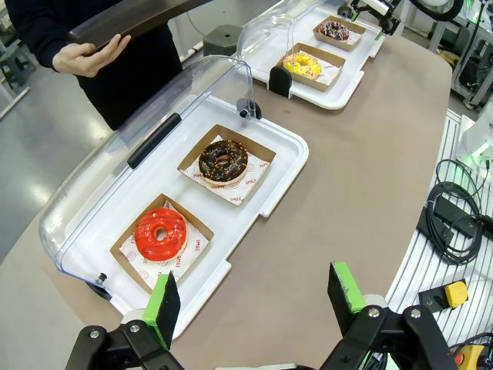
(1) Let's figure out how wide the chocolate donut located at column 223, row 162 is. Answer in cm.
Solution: 9.1
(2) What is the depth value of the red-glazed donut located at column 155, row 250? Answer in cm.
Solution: 43.7
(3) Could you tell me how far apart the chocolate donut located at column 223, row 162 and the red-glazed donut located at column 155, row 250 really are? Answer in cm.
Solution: 20.2
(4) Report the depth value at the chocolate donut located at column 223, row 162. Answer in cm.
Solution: 51.6
